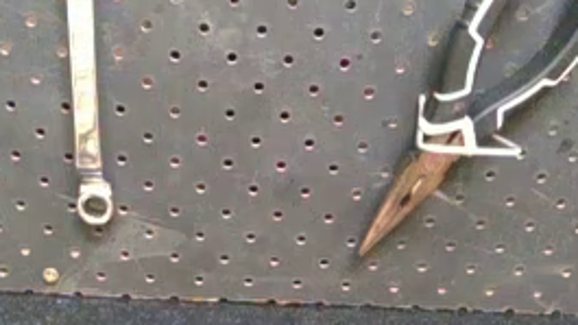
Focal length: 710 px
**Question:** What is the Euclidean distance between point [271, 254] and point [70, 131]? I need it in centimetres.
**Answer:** 11.9 centimetres

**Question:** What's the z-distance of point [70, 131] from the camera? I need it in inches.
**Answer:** 13.4 inches

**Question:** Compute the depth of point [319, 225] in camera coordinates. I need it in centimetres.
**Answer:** 36.5 centimetres

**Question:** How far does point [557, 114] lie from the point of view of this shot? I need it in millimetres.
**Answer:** 351 millimetres

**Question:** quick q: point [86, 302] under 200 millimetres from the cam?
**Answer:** Nope

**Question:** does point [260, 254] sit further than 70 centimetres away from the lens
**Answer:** Nope

